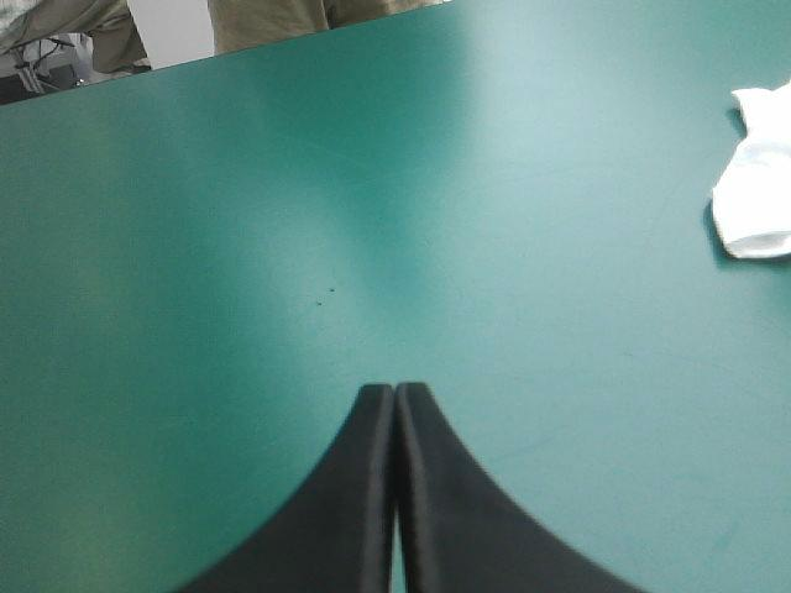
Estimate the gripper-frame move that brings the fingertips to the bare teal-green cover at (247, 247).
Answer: 3.9 in left, 2.7 in down, 12.0 in forward
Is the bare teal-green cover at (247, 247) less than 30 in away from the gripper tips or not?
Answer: Yes
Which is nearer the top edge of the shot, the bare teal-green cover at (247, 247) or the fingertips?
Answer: The bare teal-green cover at (247, 247)
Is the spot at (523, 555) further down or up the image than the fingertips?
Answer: Down
